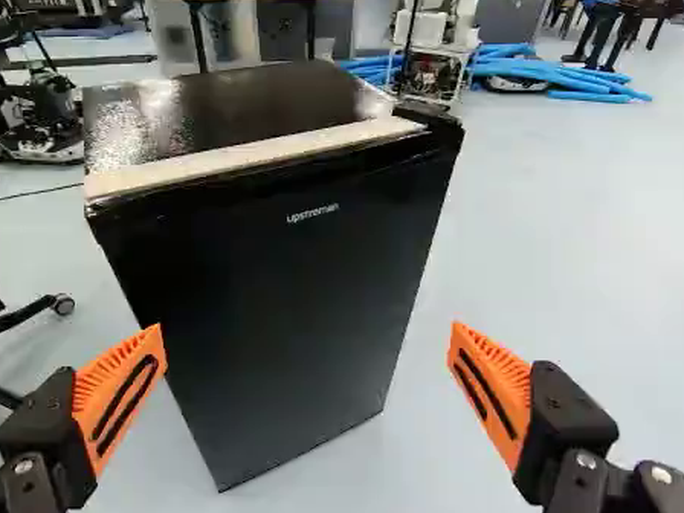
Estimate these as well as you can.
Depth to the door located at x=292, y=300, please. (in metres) 0.513 m
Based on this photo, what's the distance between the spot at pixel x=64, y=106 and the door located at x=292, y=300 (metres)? 2.304 m
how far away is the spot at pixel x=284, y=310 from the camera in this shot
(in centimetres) 51.7 cm
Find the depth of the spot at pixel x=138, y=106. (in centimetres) 49.5 cm
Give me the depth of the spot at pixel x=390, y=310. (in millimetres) 672 mm
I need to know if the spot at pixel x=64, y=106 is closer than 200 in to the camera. yes
